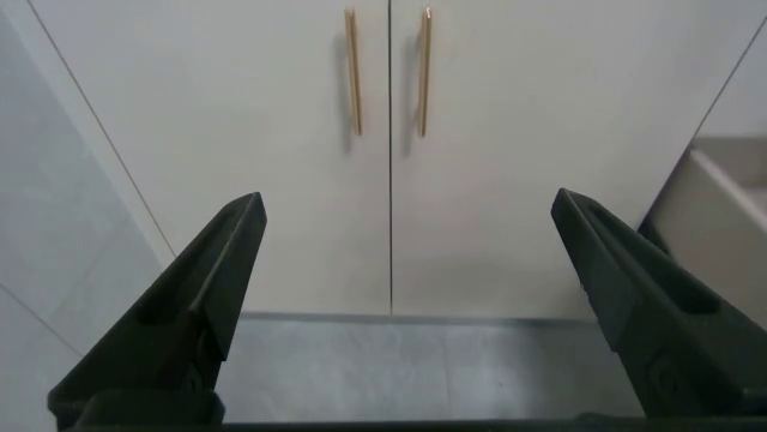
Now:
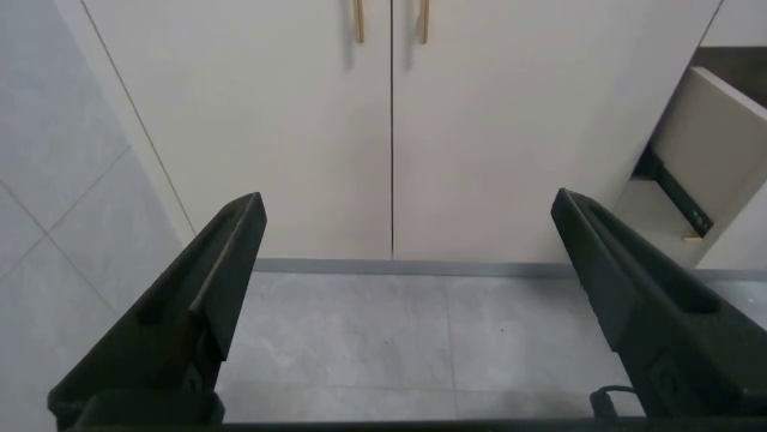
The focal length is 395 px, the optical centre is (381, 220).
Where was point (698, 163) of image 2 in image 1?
[696, 249]
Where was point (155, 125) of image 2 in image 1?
[153, 199]
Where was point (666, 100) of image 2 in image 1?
[665, 180]
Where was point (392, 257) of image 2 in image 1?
[391, 311]
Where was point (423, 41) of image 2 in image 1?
[422, 133]
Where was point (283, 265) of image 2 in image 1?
[282, 314]
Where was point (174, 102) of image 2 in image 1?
[172, 179]
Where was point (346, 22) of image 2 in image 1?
[345, 111]
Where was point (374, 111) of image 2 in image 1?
[373, 188]
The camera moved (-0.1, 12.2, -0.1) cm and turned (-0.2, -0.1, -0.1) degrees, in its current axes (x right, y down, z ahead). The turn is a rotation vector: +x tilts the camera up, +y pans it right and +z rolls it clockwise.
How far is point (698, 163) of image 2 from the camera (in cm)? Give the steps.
Same point in image 1: (696, 249)
Lens distortion: small
With the camera's turn undone = (696, 249) rotated by (0.2, 0.1, 0.1) degrees = (697, 248)
Shift in y = 248 - 163 = 85 px
Pixels from centre = 248 - 220 = 28 px
Depth = (focal length * move down - pixels from centre * move ahead) / shift = (395 * 12.2 - 28 * (-0.1)) / 85 = (4819 - (-2.8)) / 85 = 4821.8 / 85 = 56.7 cm
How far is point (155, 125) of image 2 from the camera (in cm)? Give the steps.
Same point in image 1: (153, 199)
Lens distortion: small
With the camera's turn undone = (153, 199) rotated by (0.2, 0.1, 0.1) degrees = (154, 197)
Shift in y = 197 - 125 = 72 px
Pixels from centre = 197 - 220 = -23 px
Depth = (focal length * move down - pixels from centre * move ahead) / shift = (395 * 12.2 - (-23) * (-0.1)) / 72 = (4819 - 2.3) / 72 = 4816.7 / 72 = 66.9 cm
